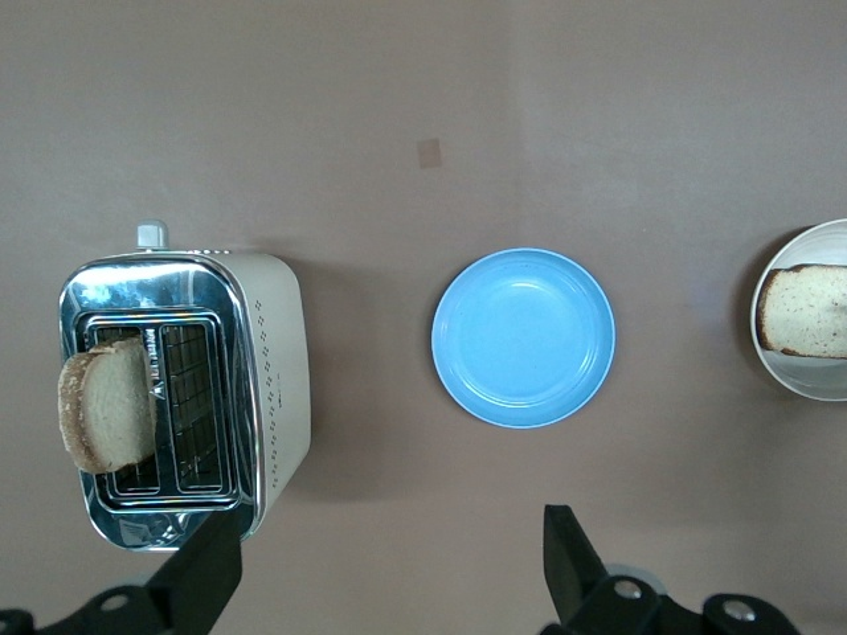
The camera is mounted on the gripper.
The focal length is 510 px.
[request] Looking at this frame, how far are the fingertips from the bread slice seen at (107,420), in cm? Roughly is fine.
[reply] It measures 32 cm.
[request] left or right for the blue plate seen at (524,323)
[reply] Right, I think.
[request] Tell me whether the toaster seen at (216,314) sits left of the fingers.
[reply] yes
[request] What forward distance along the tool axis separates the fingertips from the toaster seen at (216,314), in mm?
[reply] The toaster seen at (216,314): 238 mm.
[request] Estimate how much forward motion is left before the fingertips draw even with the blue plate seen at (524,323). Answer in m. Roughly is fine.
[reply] Something like 0.41 m.
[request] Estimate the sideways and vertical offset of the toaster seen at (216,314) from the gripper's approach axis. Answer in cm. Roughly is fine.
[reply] It's 15 cm left and 5 cm up in the gripper's frame.
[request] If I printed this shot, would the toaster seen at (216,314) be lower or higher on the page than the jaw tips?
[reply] The toaster seen at (216,314) is higher in the shot.
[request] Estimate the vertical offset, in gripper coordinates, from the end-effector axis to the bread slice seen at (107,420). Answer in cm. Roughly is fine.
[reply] Shift 3 cm down.
